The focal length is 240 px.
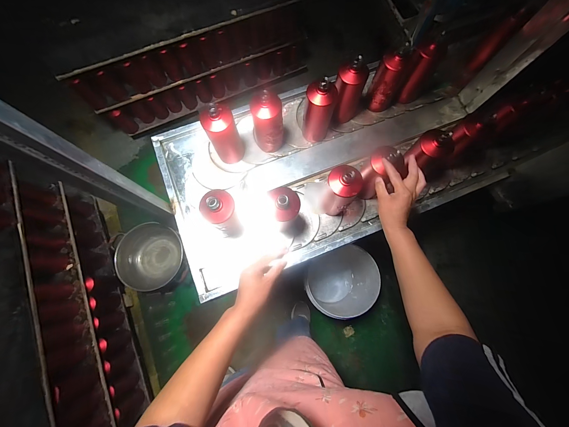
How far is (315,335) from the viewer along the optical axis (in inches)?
50.30

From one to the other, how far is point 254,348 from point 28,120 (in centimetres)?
119.7

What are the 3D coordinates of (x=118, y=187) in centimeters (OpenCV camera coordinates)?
(-34.0, -5.2, 49.8)

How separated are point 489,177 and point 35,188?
164.0 cm

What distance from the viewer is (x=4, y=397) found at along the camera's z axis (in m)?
0.708

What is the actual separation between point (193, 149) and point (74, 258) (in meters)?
0.764

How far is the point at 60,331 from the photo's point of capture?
89.7 centimetres

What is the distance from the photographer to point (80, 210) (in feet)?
4.118

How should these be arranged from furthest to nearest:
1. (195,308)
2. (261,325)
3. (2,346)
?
(195,308) > (261,325) > (2,346)

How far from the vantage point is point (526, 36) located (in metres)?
0.590

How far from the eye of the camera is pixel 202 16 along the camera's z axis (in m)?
1.156

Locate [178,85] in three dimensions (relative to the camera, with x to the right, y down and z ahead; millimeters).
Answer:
(-584, -704, 1334)

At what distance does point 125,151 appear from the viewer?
4.741 feet

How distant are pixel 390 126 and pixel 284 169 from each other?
0.375m

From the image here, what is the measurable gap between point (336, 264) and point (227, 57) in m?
1.241

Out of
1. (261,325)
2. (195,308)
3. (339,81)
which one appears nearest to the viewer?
(339,81)

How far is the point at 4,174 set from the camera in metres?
0.856

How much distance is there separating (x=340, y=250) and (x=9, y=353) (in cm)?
129.5

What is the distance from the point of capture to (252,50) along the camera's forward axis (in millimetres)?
1312

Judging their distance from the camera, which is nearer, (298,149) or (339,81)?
(339,81)

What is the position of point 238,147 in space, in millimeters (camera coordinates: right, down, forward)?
(-136, -195, 722)

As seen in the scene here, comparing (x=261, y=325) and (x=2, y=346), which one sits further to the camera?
(x=261, y=325)
